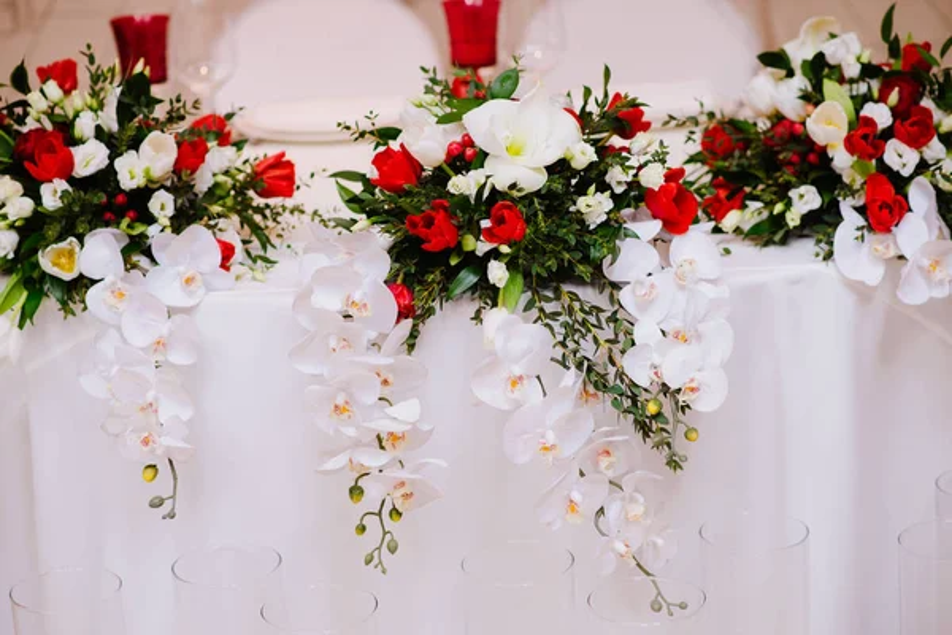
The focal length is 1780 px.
Give your best guess for how wide the floral arrangement at [535, 292] is. No need to be exact.
~0.5 m

How far off is the floral arrangement at [535, 292] from whoever took this picture? No need to be exact.
~1.9 m

